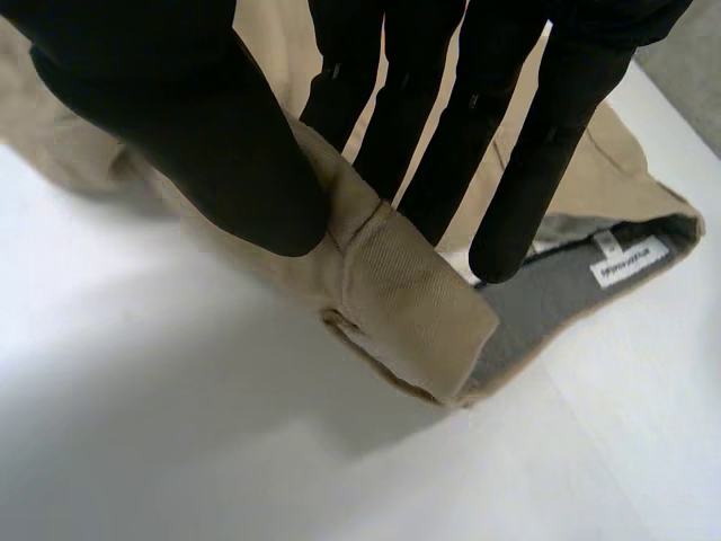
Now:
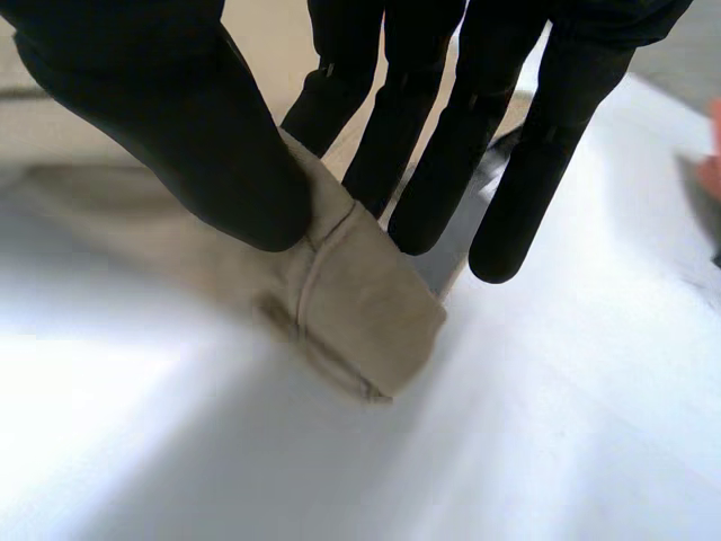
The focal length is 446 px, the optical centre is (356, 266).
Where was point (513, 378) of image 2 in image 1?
[568, 463]
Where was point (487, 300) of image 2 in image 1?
[563, 377]
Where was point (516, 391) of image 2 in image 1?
[568, 478]
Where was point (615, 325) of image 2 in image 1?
[677, 450]
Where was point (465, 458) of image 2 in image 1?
[506, 525]
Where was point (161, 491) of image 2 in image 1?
[233, 446]
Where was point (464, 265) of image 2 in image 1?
[552, 335]
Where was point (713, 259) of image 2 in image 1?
out of view
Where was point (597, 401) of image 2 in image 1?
[641, 520]
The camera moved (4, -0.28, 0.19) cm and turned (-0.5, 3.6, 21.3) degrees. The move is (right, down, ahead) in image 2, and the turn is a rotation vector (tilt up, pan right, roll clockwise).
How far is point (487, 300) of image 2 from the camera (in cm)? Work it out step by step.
Same point in image 1: (563, 377)
Lens distortion: small
With the camera's turn undone = (563, 377) rotated by (0.5, -3.6, -21.3) degrees = (555, 295)
Shift in x = 555 - 487 = 68 px
Pixels from centre = 555 - 356 = 199 px
Depth = (focal length * move right - pixels from centre * move ahead) / shift = (446 * 4 - 199 * 0.19) / 68 = (1784 - 37.81) / 68 = 1746.19 / 68 = 25.7 cm
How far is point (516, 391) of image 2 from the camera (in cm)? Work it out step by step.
Same point in image 1: (568, 478)
Lens distortion: small
With the camera's turn undone = (568, 478) rotated by (0.5, -3.6, -21.3) degrees = (593, 384)
Shift in x = 593 - 516 = 77 px
Pixels from centre = 593 - 356 = 237 px
Depth = (focal length * move right - pixels from centre * move ahead) / shift = (446 * 4 - 237 * 0.19) / 77 = (1784 - 45.03) / 77 = 1738.97 / 77 = 22.6 cm
